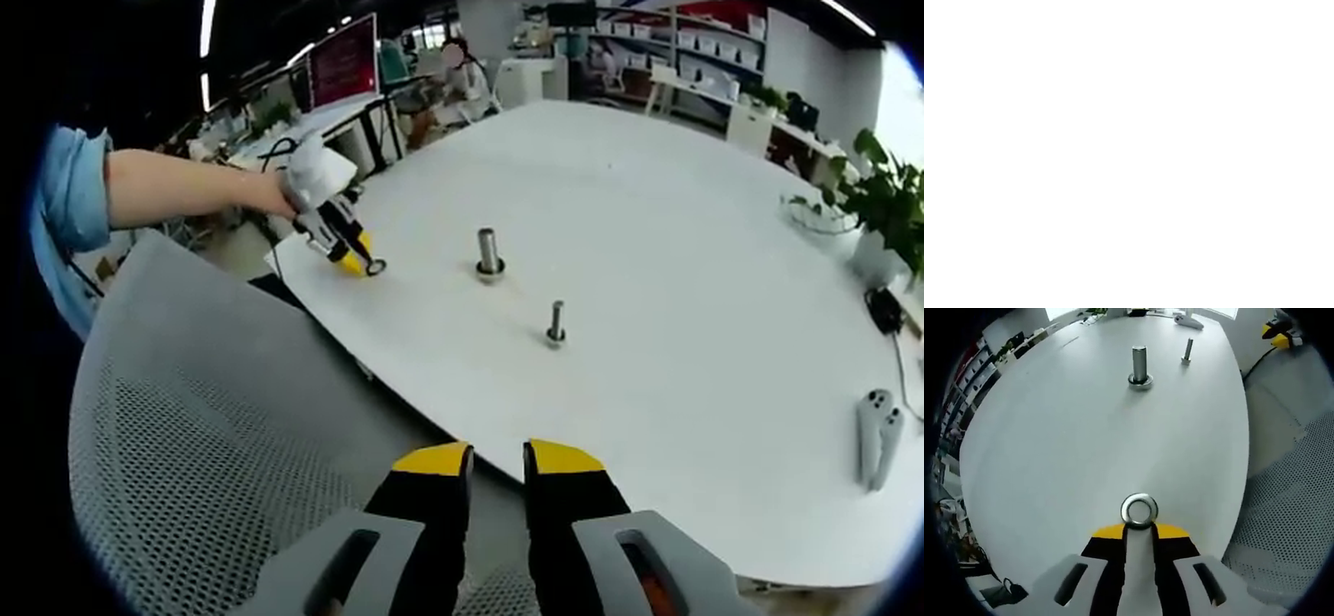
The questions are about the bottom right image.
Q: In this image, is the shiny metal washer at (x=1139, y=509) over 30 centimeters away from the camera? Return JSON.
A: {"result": false}
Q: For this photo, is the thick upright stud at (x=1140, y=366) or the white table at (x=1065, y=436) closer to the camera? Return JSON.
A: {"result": "thick upright stud"}
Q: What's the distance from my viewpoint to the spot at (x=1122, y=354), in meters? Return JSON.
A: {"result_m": 0.227}
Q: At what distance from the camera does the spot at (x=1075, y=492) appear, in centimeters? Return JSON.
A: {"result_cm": 14.6}
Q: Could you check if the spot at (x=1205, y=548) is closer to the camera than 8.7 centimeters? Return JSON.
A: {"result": false}
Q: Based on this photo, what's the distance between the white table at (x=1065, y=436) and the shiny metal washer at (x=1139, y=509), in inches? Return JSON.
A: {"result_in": 5.5}
